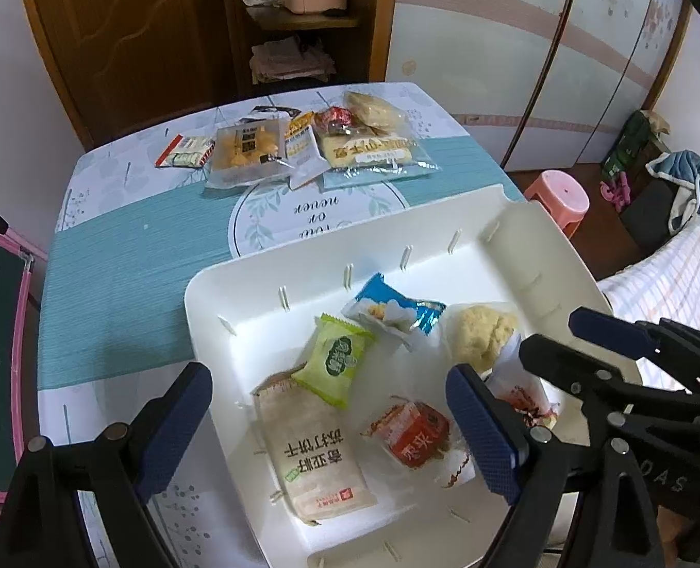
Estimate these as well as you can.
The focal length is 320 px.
**Question:** What is the distance between the surface at x=208, y=475 and the surface at x=257, y=362, measured point to point (cm)?
**Answer:** The segment joining the surface at x=208, y=475 and the surface at x=257, y=362 has a length of 11.0 centimetres.

**Question:** I'm wondering how far the surface at x=558, y=251 is from the surface at x=410, y=397. (Unit: cm)
**Answer:** The segment joining the surface at x=410, y=397 and the surface at x=558, y=251 has a length of 19.5 centimetres.

**Question:** If I'm looking through this camera, how far away is the surface at x=410, y=397 (cm)?
**Answer:** Along the camera's viewing axis, the surface at x=410, y=397 is 25.5 centimetres out.

**Question:** Is the gap between the camera and the surface at x=312, y=73 smaller than 60 centimetres?
**Answer:** No.

**Question:** Work out how far the surface at x=312, y=73 is from the surface at x=219, y=214. (Unit: cm)
**Answer:** The segment joining the surface at x=312, y=73 and the surface at x=219, y=214 has a length of 92.4 centimetres.

**Question:** Which one is farther, camera-wise: the surface at x=558, y=251 or the surface at x=208, y=475?
**Answer:** Of the surface at x=558, y=251 and the surface at x=208, y=475, the more remote from the camera is the surface at x=558, y=251.

**Question:** From the camera's viewpoint, is the surface at x=219, y=214 closer in than the surface at x=257, y=362?
**Answer:** No.

